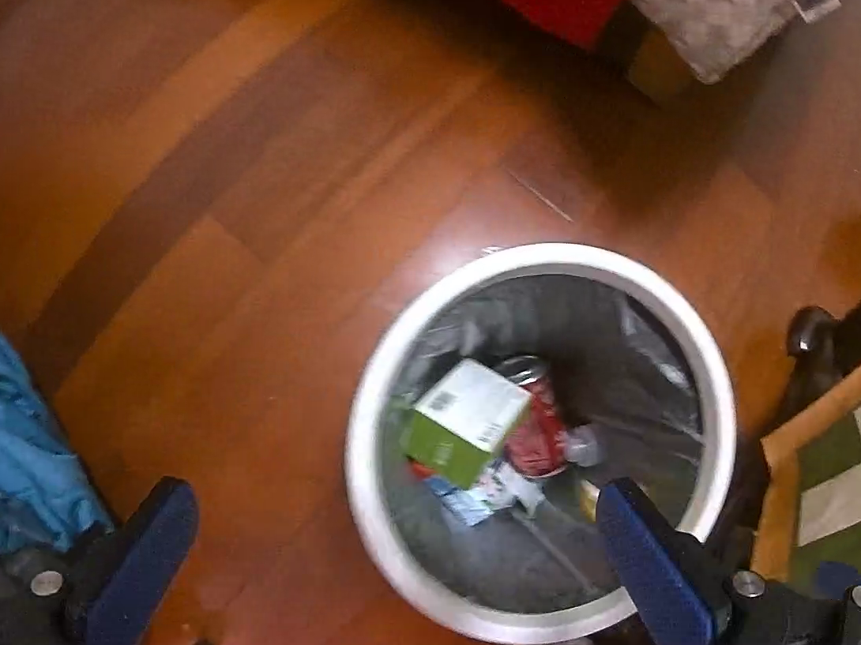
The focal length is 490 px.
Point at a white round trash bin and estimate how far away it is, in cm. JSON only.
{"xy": [620, 339], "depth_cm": 31.0}
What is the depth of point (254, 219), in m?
0.585
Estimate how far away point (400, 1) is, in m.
0.634
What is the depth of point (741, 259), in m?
0.558
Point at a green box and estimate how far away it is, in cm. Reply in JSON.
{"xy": [462, 421], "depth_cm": 38.4}
